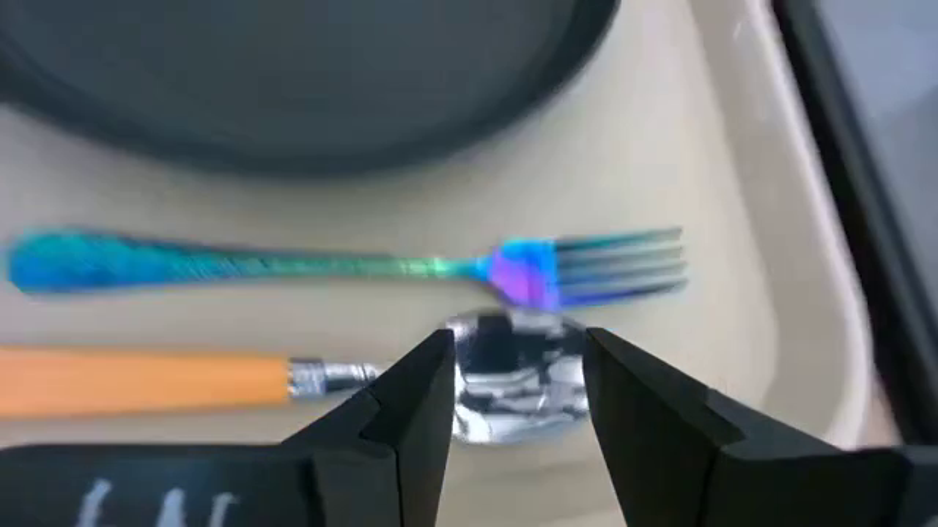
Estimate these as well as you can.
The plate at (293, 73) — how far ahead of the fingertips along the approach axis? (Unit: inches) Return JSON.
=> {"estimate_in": 3.5}
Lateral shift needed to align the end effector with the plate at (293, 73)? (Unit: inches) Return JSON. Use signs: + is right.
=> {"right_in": -3.0}
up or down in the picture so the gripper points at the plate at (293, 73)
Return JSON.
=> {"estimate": "up"}
